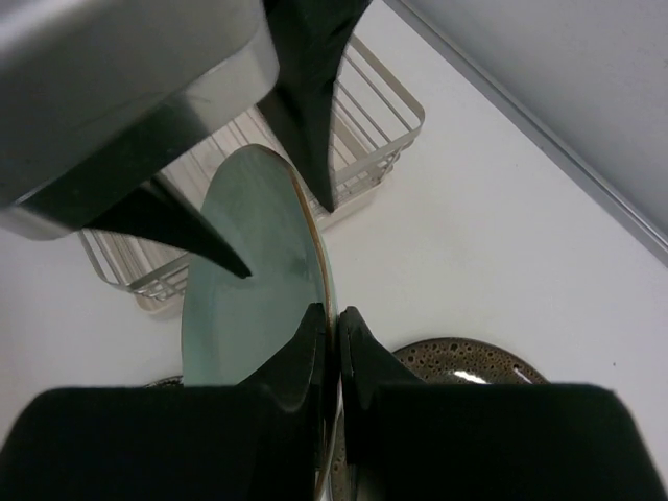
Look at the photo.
Q1. Find the distance between the spot at [496, 376] and the camera. (Unit: metres)
A1. It's roughly 0.406 m from the lens.

Q2. Find the distance between the spot at [500, 370] and the camera. (Unit: metres)
A2. It's roughly 0.406 m from the lens.

Q3. Find the distance between the spot at [297, 111] and the camera. (Unit: metres)
A3. It's roughly 0.142 m from the lens.

